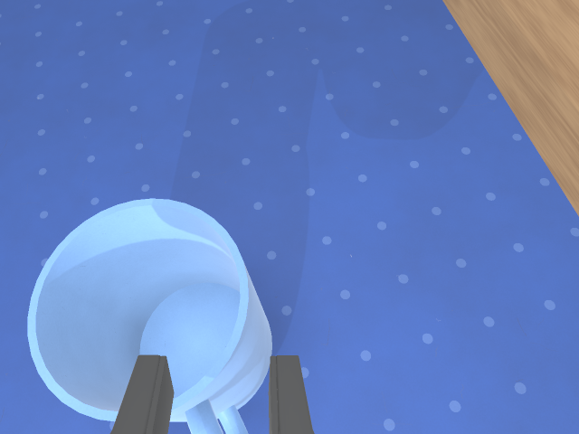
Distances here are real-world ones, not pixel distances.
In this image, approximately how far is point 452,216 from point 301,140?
11.3 cm

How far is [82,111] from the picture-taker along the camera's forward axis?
33.5cm

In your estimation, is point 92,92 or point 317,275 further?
point 92,92

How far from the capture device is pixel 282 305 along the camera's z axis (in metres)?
0.265

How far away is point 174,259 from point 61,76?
0.740ft

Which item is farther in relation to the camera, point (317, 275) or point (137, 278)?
point (317, 275)

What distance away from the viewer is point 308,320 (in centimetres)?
26.1

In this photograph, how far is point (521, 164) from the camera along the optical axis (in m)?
0.300

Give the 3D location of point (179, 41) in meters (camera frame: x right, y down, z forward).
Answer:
(-0.092, -0.147, 0.362)

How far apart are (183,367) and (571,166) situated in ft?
2.100

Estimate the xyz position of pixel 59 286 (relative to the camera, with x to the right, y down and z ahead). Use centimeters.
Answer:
(-9.1, 2.7, 16.9)

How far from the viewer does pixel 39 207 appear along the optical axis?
300 mm

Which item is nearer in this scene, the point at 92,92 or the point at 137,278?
the point at 137,278

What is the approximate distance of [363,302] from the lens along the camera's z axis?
0.868ft

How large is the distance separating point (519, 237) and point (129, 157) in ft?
0.874

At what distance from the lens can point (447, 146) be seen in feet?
1.010

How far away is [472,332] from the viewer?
255 mm

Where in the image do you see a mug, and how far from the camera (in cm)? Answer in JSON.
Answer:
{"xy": [150, 307], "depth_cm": 25.6}
